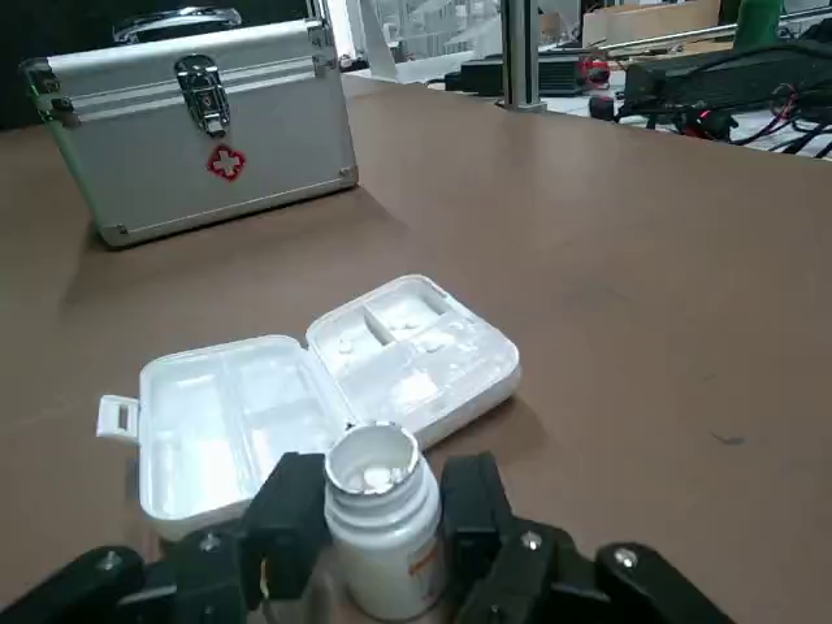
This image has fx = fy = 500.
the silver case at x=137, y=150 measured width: 15 cm
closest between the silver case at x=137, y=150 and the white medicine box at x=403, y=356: the white medicine box
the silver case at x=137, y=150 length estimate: 24 cm
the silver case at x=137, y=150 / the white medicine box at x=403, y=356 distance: 35 cm
